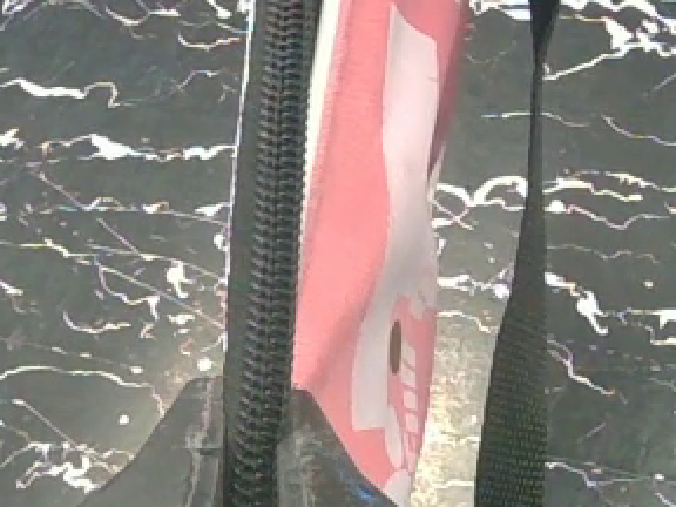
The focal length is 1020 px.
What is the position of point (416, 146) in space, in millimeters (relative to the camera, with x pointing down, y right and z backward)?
(-23, 16, -219)

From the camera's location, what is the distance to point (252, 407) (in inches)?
4.77

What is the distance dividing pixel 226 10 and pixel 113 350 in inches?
8.96

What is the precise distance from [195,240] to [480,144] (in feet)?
0.522

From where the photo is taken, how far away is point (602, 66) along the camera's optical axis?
554 millimetres

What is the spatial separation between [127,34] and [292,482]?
0.562 m

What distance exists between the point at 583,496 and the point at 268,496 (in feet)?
1.195

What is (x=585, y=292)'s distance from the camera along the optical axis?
1.624 ft

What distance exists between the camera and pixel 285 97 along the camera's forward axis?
13.7 cm

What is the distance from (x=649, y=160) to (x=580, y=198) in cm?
3.9

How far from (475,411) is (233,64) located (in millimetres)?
257

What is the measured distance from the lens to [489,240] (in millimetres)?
516

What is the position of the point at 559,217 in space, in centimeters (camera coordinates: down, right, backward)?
(-1.8, 10.9, -51.5)

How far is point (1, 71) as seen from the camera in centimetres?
63.4

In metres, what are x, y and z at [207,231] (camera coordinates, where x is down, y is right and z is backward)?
(-0.012, -0.071, -0.548)

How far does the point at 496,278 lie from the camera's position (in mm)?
506

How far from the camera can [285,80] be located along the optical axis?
0.450 feet

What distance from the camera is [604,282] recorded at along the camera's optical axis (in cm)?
49.5
